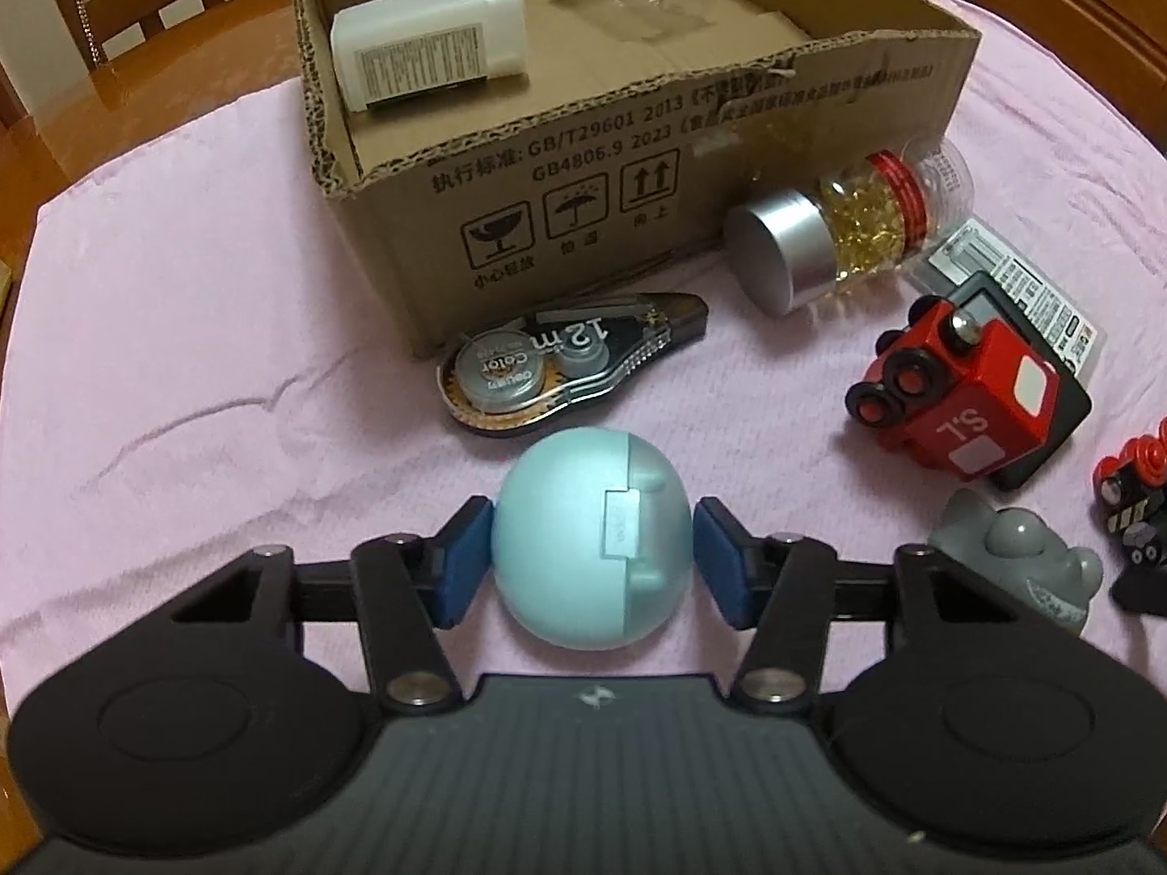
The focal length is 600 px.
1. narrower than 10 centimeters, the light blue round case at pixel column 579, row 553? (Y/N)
Y
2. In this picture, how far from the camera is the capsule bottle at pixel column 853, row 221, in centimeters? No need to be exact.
17 centimeters
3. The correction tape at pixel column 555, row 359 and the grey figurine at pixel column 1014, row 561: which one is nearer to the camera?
the grey figurine
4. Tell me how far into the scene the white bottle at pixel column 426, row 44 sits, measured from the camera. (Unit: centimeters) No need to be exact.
21 centimeters
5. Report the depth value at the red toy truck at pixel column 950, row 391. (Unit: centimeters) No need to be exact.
14 centimeters
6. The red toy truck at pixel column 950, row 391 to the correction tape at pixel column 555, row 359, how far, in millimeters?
112 millimeters
